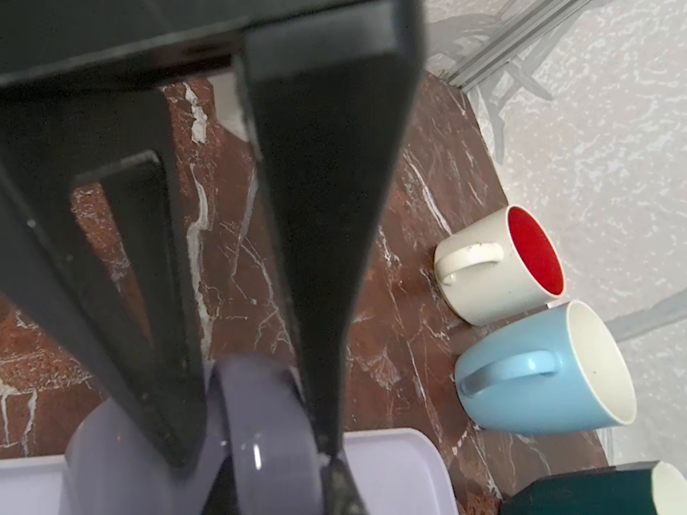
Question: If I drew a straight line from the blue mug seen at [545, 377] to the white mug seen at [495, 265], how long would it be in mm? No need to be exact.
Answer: 95 mm or so.

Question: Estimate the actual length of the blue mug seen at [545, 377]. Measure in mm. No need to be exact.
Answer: It's about 125 mm long.

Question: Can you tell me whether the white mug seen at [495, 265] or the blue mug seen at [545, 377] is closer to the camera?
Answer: That's the blue mug.

